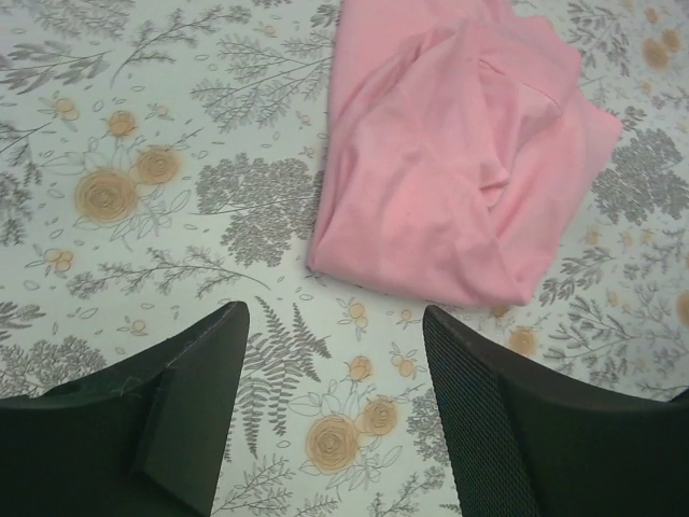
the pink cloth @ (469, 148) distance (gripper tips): 25 centimetres
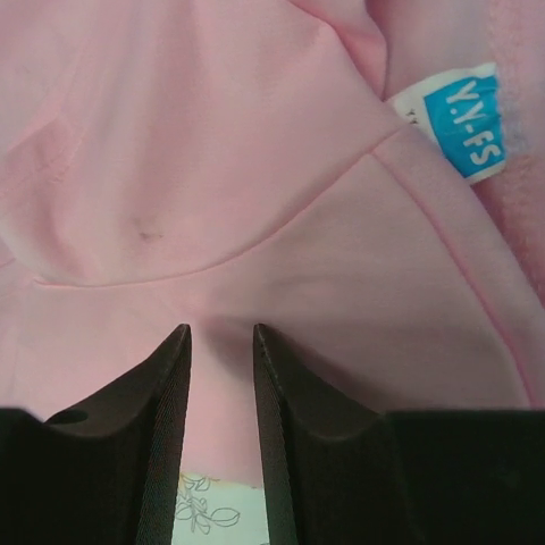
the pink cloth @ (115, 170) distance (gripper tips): 8 centimetres
